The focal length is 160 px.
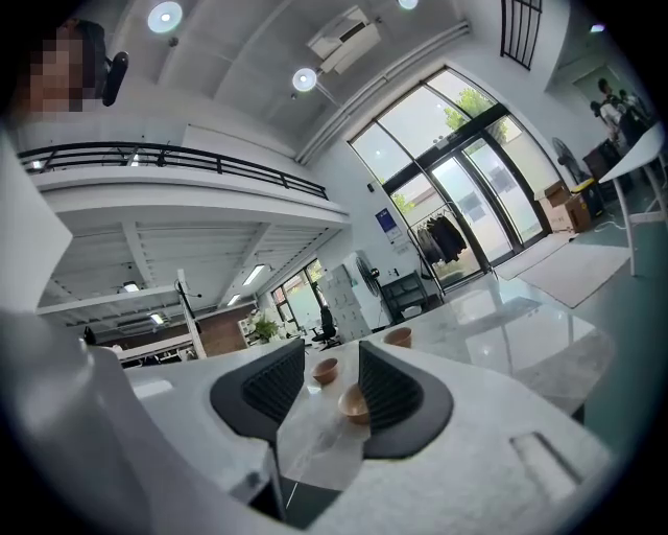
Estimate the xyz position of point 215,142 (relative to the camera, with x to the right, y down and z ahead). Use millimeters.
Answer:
(-2264, -2407, 2248)

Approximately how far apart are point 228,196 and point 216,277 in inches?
110.85

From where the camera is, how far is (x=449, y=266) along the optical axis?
2814mm

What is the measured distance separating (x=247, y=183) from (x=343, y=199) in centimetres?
251.7

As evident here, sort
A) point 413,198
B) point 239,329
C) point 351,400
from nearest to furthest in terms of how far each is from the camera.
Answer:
point 351,400
point 413,198
point 239,329

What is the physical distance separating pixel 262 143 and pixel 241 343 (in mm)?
6378

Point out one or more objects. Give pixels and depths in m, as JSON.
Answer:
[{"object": "back bowl", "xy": [397, 338], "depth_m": 0.533}]

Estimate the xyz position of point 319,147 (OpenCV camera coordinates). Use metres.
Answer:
(-0.280, -3.241, 3.820)

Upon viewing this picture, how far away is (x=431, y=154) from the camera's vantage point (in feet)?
8.65

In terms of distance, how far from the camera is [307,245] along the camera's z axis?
4583 millimetres

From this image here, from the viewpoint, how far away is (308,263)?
5.18 m

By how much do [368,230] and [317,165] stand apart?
2.55 meters

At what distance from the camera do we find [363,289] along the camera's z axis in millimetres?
3187

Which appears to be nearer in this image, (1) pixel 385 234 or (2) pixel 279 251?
(1) pixel 385 234

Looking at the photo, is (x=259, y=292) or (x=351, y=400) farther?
(x=259, y=292)

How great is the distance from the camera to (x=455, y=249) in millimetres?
2267

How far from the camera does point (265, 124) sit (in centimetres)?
335.1

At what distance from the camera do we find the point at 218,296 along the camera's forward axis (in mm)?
4787
